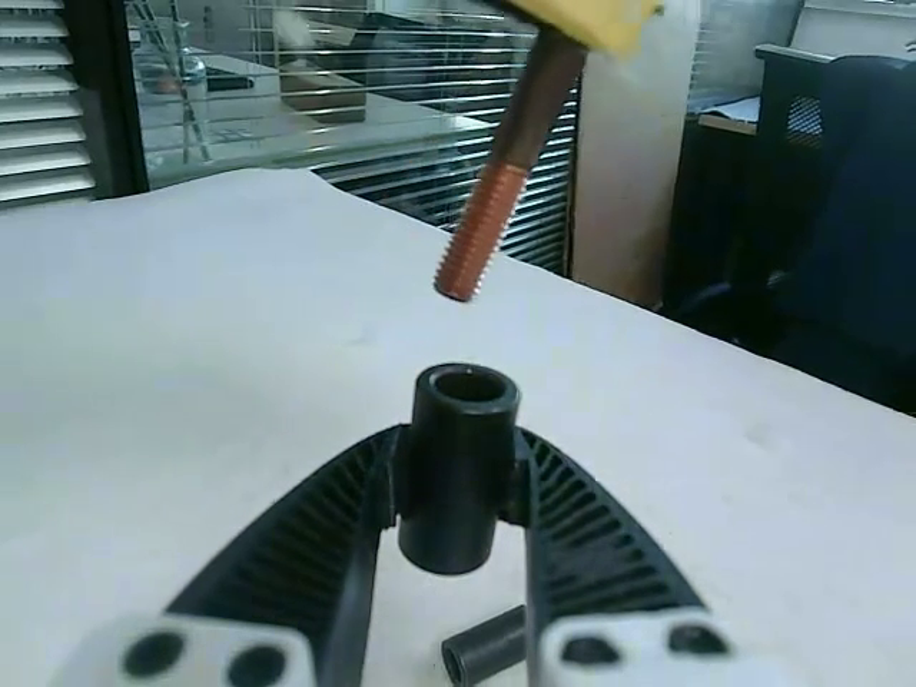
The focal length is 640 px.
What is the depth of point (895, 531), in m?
0.318
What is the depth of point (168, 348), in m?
0.414
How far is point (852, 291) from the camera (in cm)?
54.1
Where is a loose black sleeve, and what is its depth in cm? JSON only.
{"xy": [487, 649], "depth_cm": 23.1}
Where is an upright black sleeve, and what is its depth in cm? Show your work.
Position in the image: (460, 460)
Edge pixels: (432, 571), (476, 366)
Size in pixels = sqrt((476 - 432)^2 + (571 - 366)^2) = 210 px
True size: about 4.2 cm
Distance from the camera = focal length * true size / size in pixels = 640 * 4.2 / 210 = 12.8 cm
